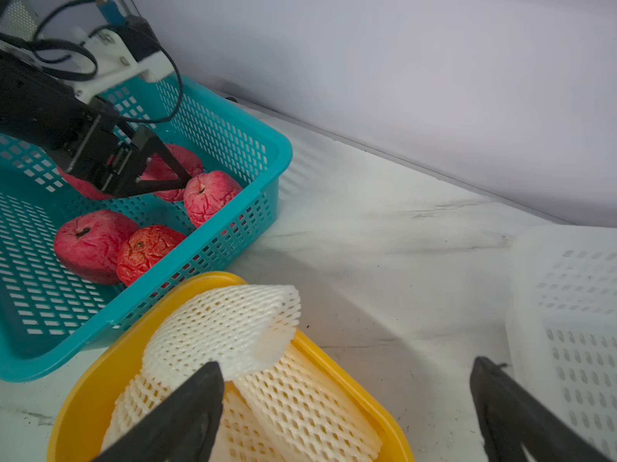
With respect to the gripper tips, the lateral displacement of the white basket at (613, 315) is 261 millimetres to the right.
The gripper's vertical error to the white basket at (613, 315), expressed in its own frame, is 97 millimetres down.
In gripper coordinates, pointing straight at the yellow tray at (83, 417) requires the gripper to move down.
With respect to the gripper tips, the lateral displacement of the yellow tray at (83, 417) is 197 millimetres to the left.
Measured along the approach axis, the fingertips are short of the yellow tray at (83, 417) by 51 millimetres.
